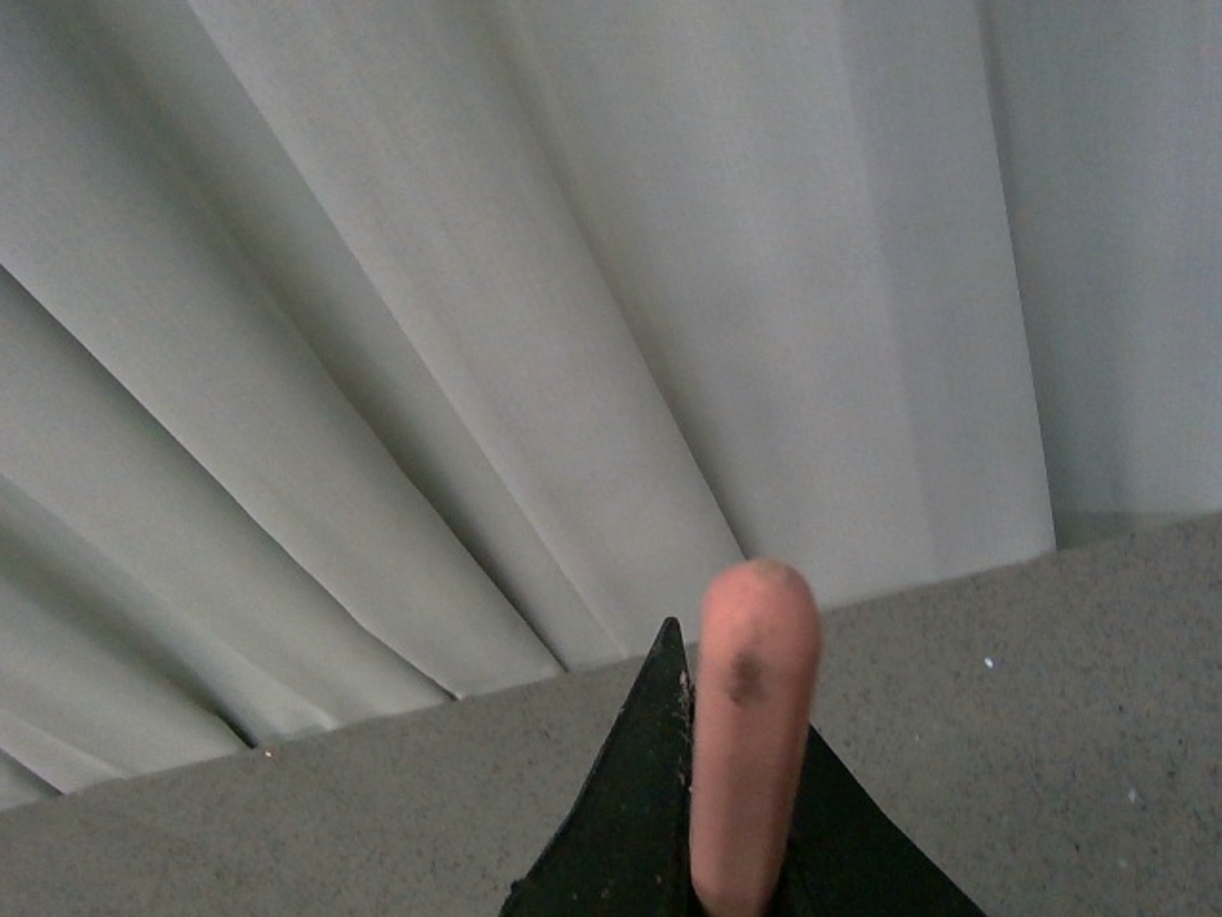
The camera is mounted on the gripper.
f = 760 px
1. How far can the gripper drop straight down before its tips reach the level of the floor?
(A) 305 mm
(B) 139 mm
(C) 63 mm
A
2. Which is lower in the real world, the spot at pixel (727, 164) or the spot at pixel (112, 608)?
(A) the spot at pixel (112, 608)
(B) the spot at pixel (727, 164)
A
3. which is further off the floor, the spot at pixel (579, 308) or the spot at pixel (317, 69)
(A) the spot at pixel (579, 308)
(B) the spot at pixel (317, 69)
B
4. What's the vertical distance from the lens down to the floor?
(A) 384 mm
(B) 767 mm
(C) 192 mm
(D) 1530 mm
A
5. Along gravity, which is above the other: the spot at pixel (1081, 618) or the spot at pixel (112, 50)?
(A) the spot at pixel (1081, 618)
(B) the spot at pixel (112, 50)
B
